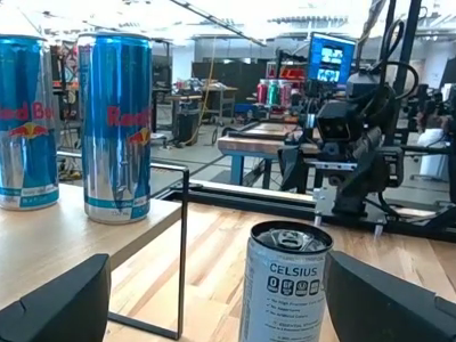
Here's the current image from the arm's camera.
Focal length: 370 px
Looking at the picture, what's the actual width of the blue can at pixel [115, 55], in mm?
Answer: 48 mm
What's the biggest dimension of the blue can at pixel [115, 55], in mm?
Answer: 134 mm
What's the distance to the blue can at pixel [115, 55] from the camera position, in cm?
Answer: 24.8 cm
